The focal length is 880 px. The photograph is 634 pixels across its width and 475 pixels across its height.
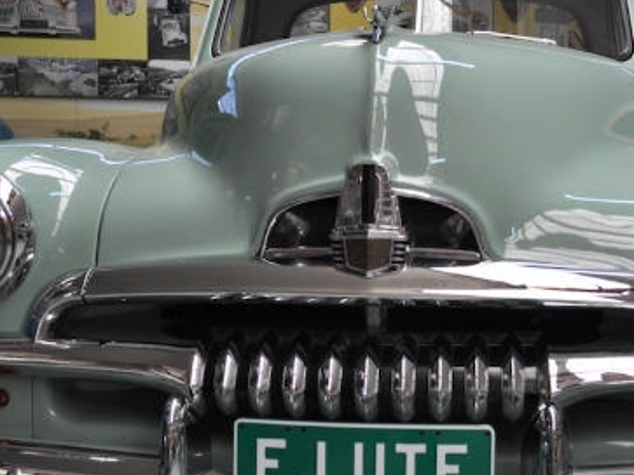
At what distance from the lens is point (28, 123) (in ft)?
17.2

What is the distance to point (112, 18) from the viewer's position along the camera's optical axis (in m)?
5.26

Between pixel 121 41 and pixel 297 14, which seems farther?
pixel 121 41

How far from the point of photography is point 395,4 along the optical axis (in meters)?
2.34

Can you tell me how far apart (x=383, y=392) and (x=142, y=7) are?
4494 millimetres

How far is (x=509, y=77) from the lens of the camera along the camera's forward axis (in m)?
1.55

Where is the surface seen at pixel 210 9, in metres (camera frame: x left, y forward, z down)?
(0.29, 2.48, -0.63)

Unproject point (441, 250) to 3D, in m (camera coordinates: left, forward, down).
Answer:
(-0.18, 1.28, 0.02)

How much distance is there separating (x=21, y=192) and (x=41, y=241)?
8 centimetres

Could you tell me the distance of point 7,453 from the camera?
1328 millimetres

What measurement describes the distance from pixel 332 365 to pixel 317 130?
437 millimetres

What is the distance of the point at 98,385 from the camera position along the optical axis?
4.74 feet

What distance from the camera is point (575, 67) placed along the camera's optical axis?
5.46 feet

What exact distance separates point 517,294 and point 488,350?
0.11 metres

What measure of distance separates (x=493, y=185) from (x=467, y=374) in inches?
13.4

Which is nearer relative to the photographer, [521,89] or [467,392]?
[467,392]

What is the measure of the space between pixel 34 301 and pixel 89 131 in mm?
4038

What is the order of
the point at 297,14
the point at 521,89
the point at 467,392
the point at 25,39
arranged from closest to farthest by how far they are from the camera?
1. the point at 467,392
2. the point at 521,89
3. the point at 297,14
4. the point at 25,39

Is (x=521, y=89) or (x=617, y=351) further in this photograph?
(x=521, y=89)

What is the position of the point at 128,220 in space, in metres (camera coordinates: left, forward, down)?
(0.29, 1.40, -0.03)

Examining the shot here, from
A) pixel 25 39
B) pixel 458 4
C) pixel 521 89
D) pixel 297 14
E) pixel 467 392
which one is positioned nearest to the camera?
pixel 467 392

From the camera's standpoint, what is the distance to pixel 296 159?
1.44m

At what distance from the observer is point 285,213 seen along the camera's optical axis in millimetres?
1383
